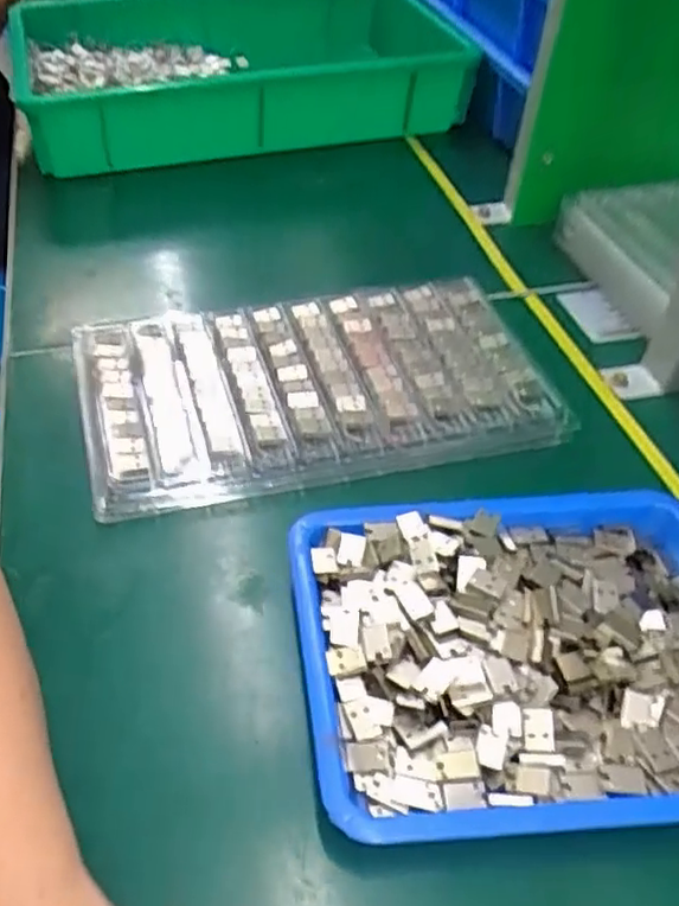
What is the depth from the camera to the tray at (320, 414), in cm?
49.7
